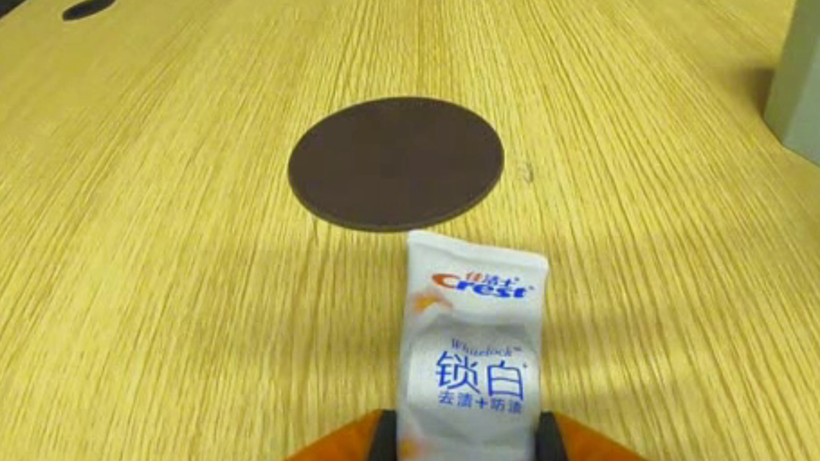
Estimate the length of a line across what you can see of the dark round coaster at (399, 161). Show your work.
Physical size ≈ 9.5 cm
Opposite edges: (289, 164), (501, 164)
Size in pixels = 501 - 289 = 212 px
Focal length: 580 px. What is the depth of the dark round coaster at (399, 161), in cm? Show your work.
Distance = focal length × physical size / size in pixels = 580 × 9.5 / 212 = 26.0 cm
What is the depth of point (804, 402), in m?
0.15
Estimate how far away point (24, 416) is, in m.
0.14
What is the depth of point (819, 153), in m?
0.24
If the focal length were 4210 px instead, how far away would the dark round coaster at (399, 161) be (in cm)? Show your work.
Distance = focal length × physical size / size in pixels = 4210 × 9.5 / 212 = 188.7 cm
